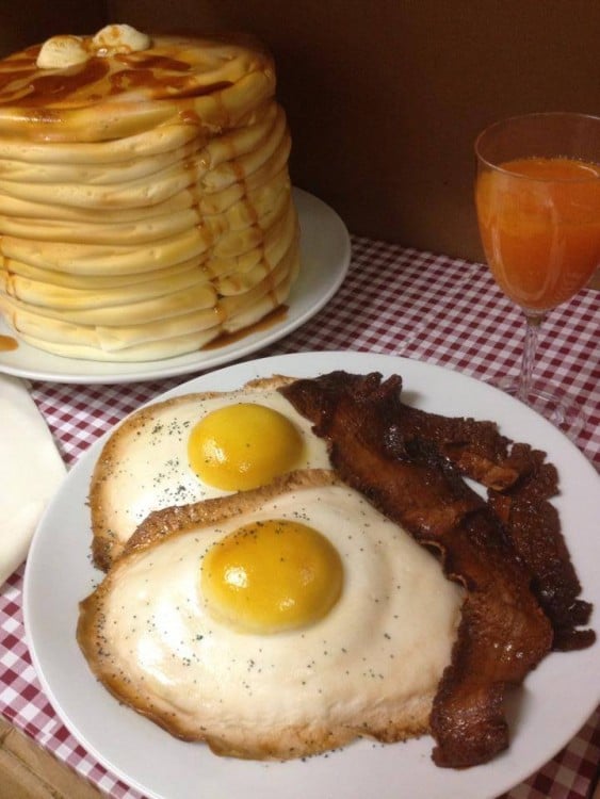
**Compare the glass stem with the egg yolk near (x=271, y=576): which one is closer to the camera? Tell me briefly.**
The egg yolk is in front.

**Judging by the image, how wide do you think the egg yolk near (x=271, y=576) is? Roughly is fine. Tell me briefly.**
That'd be about 0.06 m.

**What would you say the width of the fried egg near (x=273, y=620) is? Roughly is fine. Tell me briefly.**
roughly 0.16 m

**How far from the egg yolk near (x=271, y=576) is the glass stem near (x=529, y=355)? Roughly is fine. Tell me briefly.**
Straight line: 0.25 m.

